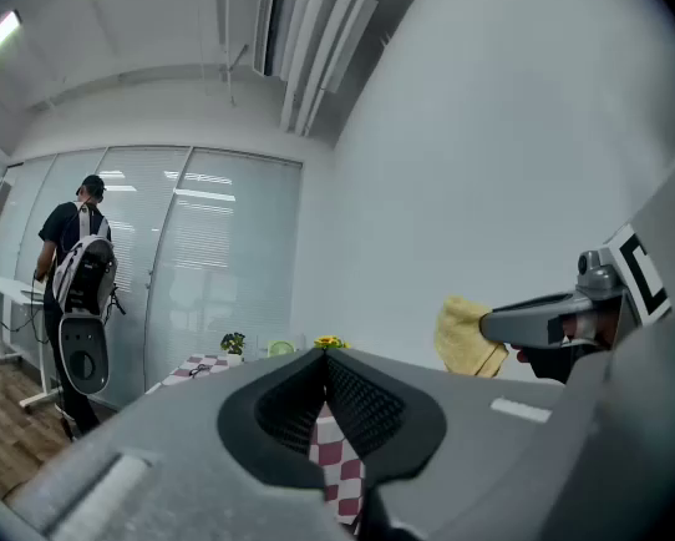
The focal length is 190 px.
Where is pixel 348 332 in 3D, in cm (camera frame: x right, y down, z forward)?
(5.8, 32.9, 98.2)

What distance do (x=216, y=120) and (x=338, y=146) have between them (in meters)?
1.283

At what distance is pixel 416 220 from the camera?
61.3 centimetres

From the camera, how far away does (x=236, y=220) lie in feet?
4.361

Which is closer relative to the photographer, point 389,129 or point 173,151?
point 389,129

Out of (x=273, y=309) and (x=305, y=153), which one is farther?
(x=305, y=153)

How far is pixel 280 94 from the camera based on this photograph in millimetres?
1616

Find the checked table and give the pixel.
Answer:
(333, 473)

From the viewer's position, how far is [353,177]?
1185mm

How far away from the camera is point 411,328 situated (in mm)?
583

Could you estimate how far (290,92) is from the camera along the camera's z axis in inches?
46.90

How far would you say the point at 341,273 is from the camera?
3.822 ft

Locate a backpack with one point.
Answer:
(79, 278)

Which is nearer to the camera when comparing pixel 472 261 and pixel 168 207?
pixel 472 261

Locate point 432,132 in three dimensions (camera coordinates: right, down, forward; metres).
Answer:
(0.345, -0.478, 0.534)

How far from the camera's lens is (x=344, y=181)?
1.342 metres

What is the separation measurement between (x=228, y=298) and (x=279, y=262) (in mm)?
468

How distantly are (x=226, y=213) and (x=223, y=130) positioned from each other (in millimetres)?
924

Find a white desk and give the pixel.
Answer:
[8, 287]

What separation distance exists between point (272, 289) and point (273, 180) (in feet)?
3.137
